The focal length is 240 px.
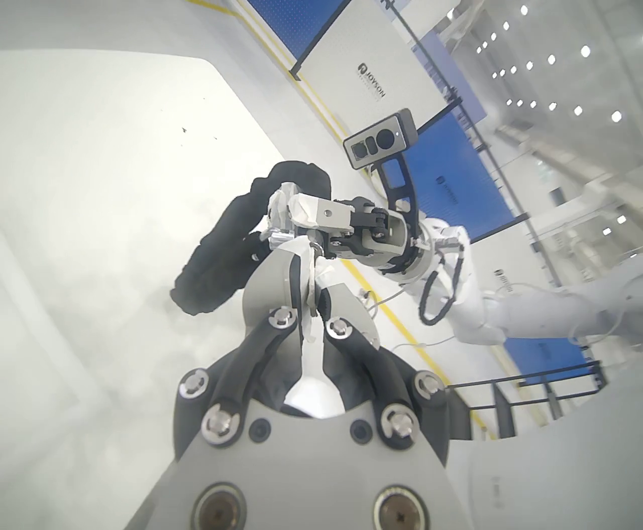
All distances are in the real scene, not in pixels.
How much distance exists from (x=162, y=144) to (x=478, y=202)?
3.19m

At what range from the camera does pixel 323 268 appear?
12.3 cm

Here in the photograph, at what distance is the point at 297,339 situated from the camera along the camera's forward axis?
0.09 meters

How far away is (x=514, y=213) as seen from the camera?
2.63 meters

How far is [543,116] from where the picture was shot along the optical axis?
3.63 m

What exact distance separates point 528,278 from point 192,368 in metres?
3.92

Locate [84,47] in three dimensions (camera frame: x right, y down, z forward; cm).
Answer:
(-115.8, -110.7, 105.9)

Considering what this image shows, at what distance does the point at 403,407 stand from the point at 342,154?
10.337 feet

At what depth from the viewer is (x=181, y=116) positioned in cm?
49.0

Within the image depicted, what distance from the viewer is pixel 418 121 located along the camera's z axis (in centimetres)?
250.1

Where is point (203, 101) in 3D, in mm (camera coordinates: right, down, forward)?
(-260, -392, 556)

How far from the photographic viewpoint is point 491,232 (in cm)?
282.3

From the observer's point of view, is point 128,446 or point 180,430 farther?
point 128,446

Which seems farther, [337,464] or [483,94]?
[483,94]

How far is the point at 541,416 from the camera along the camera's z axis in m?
3.86

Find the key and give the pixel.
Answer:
(313,297)

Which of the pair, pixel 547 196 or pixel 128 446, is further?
pixel 547 196

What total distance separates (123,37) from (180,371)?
6.453 ft
